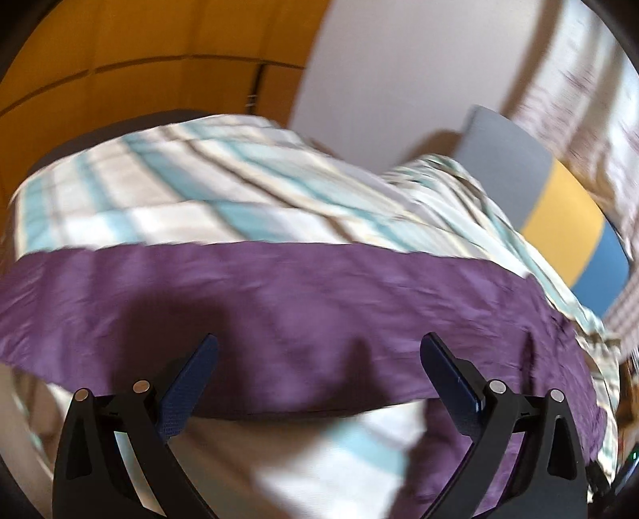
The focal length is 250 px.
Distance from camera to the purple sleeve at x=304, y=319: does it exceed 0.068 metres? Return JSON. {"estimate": true}
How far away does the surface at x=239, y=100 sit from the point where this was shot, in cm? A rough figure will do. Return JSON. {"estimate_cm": 100}
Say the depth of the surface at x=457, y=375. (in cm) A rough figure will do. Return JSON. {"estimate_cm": 7}
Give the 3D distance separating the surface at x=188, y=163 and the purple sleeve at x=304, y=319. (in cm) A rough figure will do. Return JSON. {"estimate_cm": 29}
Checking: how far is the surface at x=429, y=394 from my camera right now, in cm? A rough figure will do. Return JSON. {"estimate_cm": 14}
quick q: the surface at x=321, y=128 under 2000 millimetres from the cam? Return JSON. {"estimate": true}
